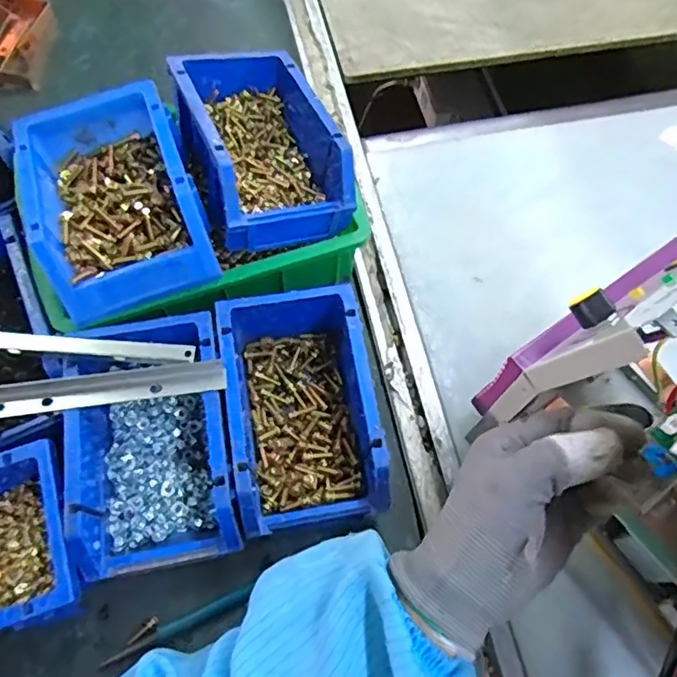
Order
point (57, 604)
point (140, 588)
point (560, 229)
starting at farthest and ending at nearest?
point (560, 229) → point (140, 588) → point (57, 604)

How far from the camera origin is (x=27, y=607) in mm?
311

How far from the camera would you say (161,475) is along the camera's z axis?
40.4 centimetres

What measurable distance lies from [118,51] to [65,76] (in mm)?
60

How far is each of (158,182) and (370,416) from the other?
0.225m

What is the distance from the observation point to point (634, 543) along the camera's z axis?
36.6 centimetres

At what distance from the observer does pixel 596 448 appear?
0.258m

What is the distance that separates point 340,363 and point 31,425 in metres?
0.225

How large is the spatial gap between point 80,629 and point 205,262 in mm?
259

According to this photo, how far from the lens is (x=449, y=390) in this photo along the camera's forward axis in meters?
0.479

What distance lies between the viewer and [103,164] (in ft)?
1.383

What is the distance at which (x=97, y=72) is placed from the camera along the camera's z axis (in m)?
0.584

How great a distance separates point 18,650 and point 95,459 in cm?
12.6

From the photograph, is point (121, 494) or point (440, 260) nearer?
point (121, 494)

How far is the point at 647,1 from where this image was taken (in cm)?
69.8

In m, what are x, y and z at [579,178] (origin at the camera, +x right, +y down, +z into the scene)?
(0.246, -0.164, 0.575)

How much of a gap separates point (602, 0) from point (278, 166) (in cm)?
52.9

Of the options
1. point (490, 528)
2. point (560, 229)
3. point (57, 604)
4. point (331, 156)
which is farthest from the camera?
point (560, 229)

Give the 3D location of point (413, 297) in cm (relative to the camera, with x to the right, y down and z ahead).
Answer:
(6.9, -3.7, 51.3)

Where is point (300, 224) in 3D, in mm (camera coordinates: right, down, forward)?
(-27, -83, 407)

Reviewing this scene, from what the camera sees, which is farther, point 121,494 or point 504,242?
point 504,242

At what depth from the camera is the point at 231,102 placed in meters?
0.462

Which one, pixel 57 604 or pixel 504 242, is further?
pixel 504 242
